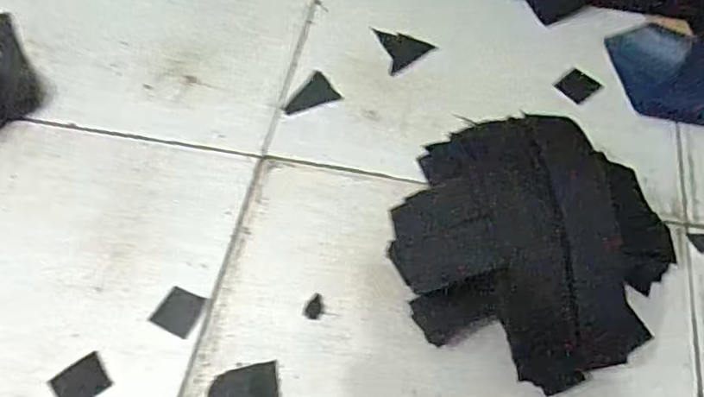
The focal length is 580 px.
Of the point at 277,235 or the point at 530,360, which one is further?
the point at 277,235

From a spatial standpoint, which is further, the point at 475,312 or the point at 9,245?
the point at 9,245

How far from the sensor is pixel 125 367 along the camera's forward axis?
18.63 inches

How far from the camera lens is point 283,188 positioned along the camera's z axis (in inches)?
21.84

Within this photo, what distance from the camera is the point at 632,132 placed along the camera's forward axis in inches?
22.31

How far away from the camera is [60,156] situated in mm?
576

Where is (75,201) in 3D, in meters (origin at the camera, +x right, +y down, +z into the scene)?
(-0.261, 0.003, 0.552)

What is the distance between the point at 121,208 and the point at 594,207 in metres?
0.421

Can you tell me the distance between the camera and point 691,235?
51.7 cm

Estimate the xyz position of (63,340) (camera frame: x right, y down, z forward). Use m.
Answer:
(-0.237, 0.117, 0.481)

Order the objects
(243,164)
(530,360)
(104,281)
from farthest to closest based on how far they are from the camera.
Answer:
(243,164) → (104,281) → (530,360)

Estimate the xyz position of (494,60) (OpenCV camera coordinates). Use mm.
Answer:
(151, -146, 619)

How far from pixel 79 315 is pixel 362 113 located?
0.319m

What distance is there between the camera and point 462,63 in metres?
0.615

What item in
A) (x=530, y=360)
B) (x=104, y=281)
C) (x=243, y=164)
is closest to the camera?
(x=530, y=360)

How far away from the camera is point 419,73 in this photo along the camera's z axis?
0.610 m

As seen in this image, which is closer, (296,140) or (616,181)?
(616,181)

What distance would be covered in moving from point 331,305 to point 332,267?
3.4 cm

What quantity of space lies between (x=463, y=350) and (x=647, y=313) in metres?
0.157

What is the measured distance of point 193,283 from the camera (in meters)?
0.505

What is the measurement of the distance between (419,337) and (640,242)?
0.197m

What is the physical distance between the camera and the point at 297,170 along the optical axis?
0.565 m

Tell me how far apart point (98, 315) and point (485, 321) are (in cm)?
32.1
